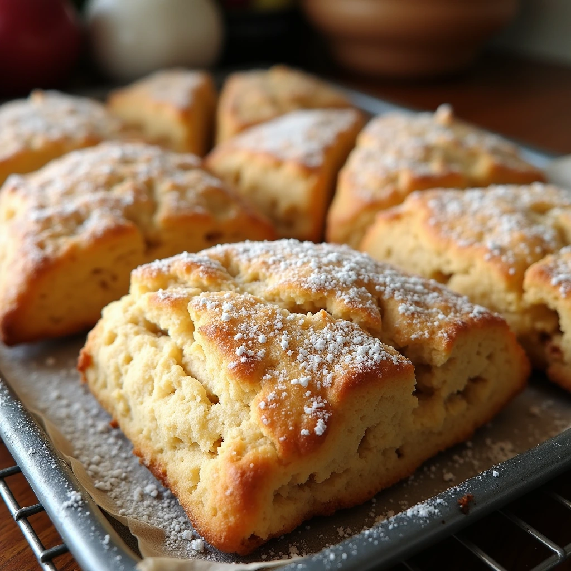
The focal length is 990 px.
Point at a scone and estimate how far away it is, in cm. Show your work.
Position in the image: (290, 380)
Edges: (92, 390), (527, 370)
Size in pixels = √((527 - 92)² + (390 - 370)²) = 435 px
Actual size ≈ 10.0 cm
Distance = focal length × actual size / size in pixels = 990 × 10.0 / 435 = 22.8 cm
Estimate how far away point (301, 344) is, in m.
0.223
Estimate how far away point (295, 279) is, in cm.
23.9
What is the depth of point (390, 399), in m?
0.223
